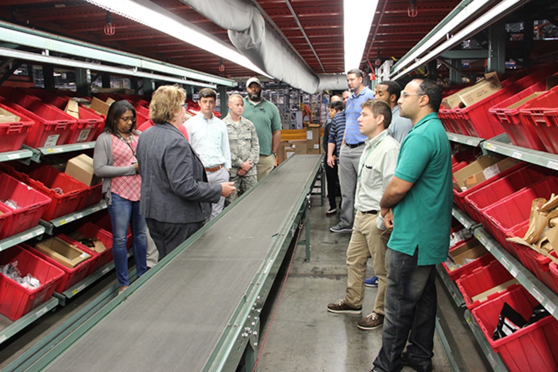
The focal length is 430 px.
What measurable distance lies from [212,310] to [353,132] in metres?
3.43

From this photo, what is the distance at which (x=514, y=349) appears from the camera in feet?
6.87

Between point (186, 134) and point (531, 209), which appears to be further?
point (186, 134)

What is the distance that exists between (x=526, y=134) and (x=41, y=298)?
3.34m

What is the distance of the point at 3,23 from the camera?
8.36 feet

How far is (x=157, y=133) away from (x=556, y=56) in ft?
19.0

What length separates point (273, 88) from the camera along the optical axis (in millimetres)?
15632

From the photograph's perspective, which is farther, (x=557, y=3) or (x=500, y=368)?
(x=557, y=3)

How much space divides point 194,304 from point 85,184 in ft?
7.51

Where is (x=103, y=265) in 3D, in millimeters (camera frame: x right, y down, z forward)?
(-1609, 728, 4004)

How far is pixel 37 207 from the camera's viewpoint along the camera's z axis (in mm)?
3096

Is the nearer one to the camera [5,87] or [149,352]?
[149,352]

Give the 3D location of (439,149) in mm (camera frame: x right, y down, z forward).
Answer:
(810, -187, 2187)

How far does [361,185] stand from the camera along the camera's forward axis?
308 centimetres

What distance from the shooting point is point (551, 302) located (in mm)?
1780

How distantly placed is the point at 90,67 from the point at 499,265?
138 inches

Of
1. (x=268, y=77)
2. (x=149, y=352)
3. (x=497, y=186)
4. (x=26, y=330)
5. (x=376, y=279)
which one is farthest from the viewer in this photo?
(x=268, y=77)

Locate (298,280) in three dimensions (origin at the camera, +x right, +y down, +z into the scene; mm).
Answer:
(183, 910, 4165)

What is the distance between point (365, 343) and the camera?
2996mm

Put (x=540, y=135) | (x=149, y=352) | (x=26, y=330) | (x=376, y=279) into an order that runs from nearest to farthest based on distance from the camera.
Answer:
(x=149, y=352) < (x=540, y=135) < (x=26, y=330) < (x=376, y=279)

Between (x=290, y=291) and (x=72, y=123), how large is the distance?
2315 mm

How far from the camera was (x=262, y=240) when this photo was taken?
2643 mm

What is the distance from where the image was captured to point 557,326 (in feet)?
6.69
